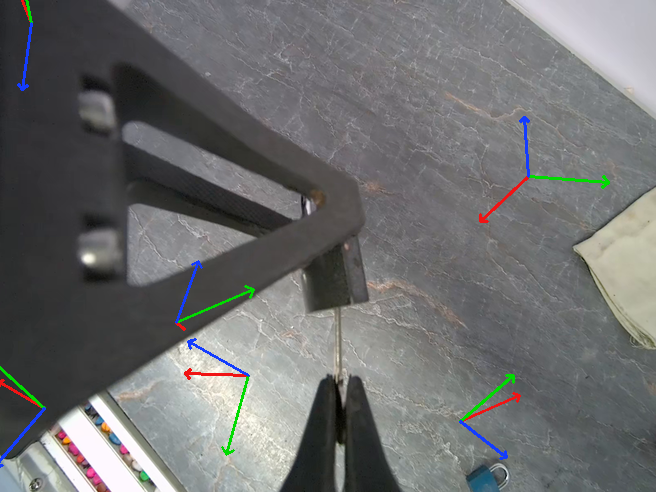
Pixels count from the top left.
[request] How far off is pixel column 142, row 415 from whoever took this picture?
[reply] 284 mm
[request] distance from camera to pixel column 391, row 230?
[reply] 328 mm
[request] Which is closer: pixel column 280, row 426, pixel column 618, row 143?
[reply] Pixel column 280, row 426
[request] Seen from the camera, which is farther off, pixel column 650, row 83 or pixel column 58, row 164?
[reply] Pixel column 650, row 83
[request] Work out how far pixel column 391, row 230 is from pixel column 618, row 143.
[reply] 346 mm
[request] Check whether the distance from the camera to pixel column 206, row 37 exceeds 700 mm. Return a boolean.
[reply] False
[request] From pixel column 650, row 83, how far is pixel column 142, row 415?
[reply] 749 mm
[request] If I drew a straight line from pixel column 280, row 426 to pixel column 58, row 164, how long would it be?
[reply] 306 mm
